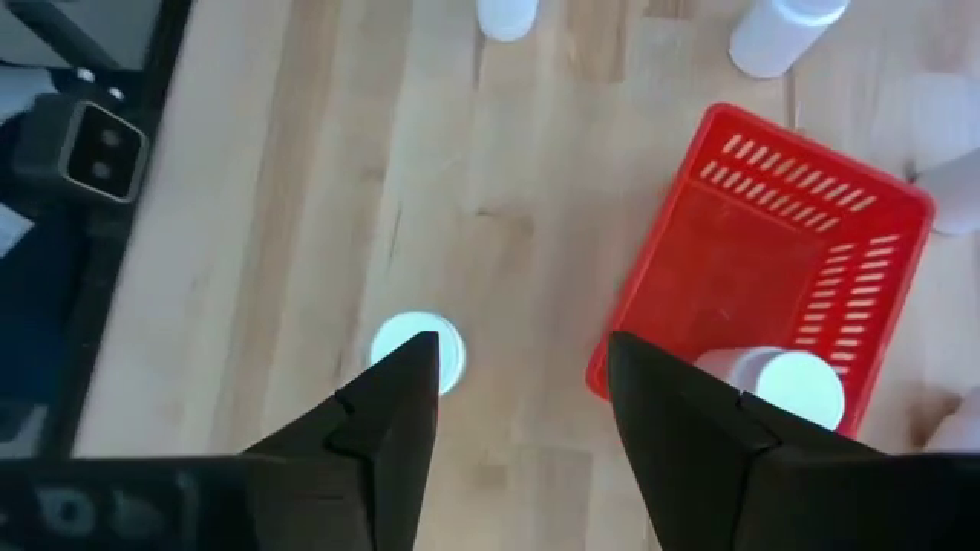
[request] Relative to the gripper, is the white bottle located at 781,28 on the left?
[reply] Nope
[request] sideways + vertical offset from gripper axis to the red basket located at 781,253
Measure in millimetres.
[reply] Right by 154 millimetres, then down by 33 millimetres
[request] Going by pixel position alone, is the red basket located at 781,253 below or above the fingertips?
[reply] Above
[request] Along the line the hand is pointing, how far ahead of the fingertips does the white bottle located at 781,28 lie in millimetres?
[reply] Approximately 197 millimetres
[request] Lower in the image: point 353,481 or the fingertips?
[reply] Point 353,481
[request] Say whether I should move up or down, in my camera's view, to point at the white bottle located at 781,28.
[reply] Up
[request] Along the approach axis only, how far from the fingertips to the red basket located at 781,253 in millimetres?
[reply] Approximately 170 millimetres
